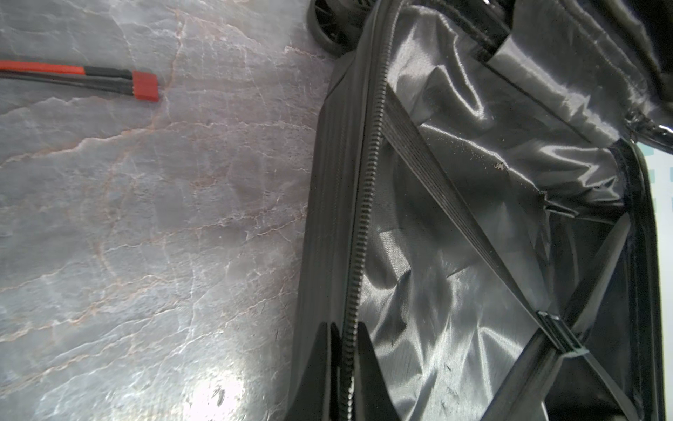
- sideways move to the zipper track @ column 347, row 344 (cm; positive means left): -0.3
